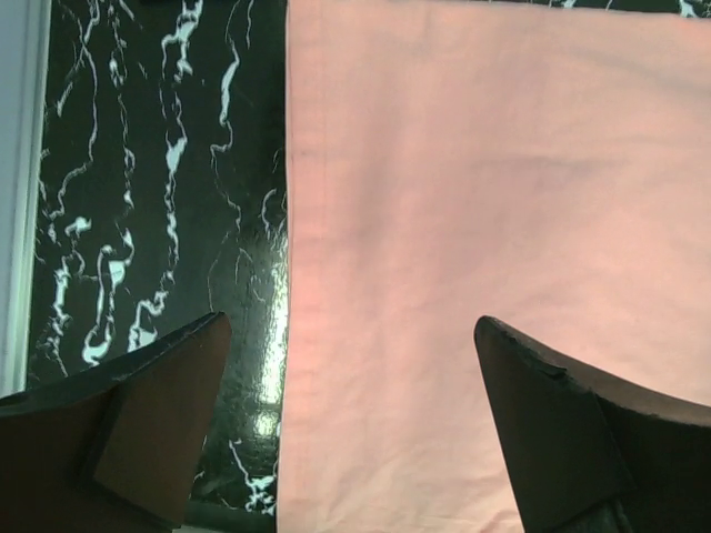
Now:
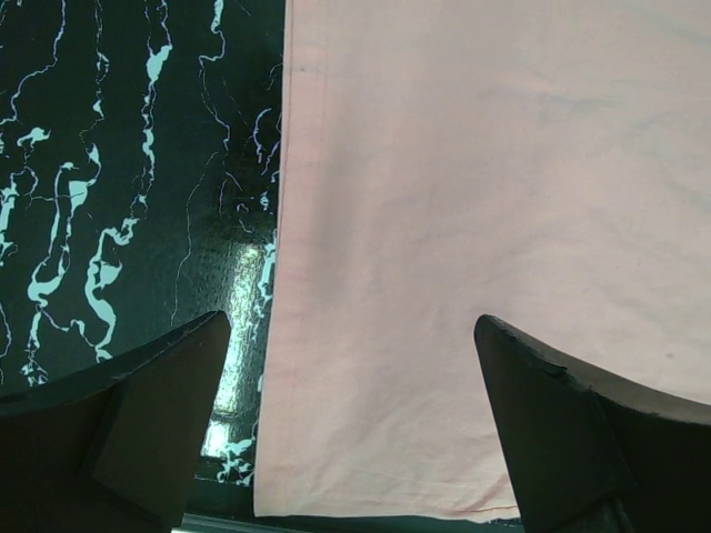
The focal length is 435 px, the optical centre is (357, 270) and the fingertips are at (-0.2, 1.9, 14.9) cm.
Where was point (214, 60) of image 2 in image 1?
[224, 149]
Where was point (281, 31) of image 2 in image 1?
[282, 120]
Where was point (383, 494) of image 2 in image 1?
[389, 525]
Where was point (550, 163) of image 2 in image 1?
[548, 227]
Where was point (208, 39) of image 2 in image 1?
[217, 130]
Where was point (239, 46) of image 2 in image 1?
[245, 134]
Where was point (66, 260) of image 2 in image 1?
[111, 328]
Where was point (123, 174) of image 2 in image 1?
[153, 254]
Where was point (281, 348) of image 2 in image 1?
[296, 400]
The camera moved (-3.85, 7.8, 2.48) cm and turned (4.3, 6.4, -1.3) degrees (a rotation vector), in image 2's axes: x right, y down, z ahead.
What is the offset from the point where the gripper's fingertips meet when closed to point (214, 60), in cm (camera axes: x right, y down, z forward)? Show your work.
Same point in image 1: (224, 149)
Lens distortion: small
Without the rotation = (224, 149) rotated by (-4.3, -6.4, 1.3) degrees = (174, 176)
Shift in y = 176 - 60 = 116 px
Pixels from centre = 176 - 270 = -94 px
Depth = (focal length × move down - pixels from centre × move ahead) / shift = (435 × 7.8 - (-94) × 2.48) / 116 = (3393 - (-233.12)) / 116 = 3626.12 / 116 = 31.3 cm
Right of the camera ≈ -10.3 cm
Down from the camera ≈ -15.3 cm
From the fingertips = (right, down, depth) - fingertips = (-10.3, -15.3, 31.3) - (-0.2, 1.9, 14.9) = (-10.1, -17.2, 16.4) cm
Is that point where the fingertips would close? no
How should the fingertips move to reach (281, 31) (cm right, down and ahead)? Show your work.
Same point in image 1: (282, 120)
Lens distortion: small
Without the rotation = (282, 120) rotated by (-4.3, -6.4, 1.3) degrees = (236, 150)
Shift in y = 150 - 31 = 119 px
Pixels from centre = 150 - 270 = -120 px
Depth = (focal length × move down - pixels from centre × move ahead) / shift = (435 × 7.8 - (-120) × 2.48) / 119 = (3393 - (-297.6)) / 119 = 3690.6 / 119 = 31.0 cm
Right of the camera ≈ -5.5 cm
Down from the camera ≈ -17.3 cm
From the fingertips = (right, down, depth) - fingertips = (-5.5, -17.3, 31.0) - (-0.2, 1.9, 14.9) = (-5.3, -19.2, 16.1) cm
Is that point where the fingertips would close? no
